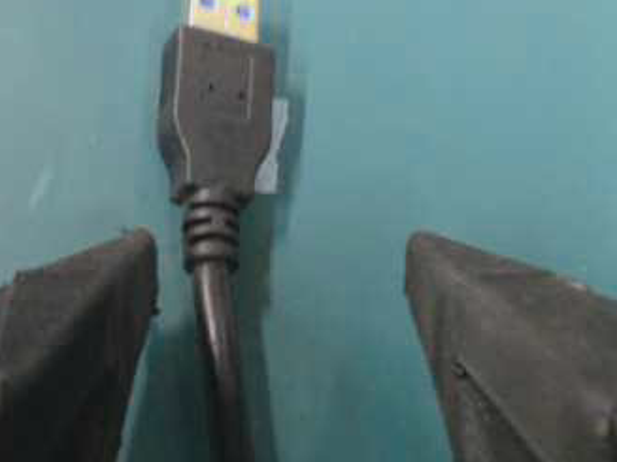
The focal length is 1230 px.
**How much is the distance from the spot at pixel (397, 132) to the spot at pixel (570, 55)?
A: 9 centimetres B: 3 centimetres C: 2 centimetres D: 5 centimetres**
B

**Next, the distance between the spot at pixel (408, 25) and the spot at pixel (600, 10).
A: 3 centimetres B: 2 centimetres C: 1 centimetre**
A

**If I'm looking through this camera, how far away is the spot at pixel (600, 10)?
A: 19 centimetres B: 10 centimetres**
A

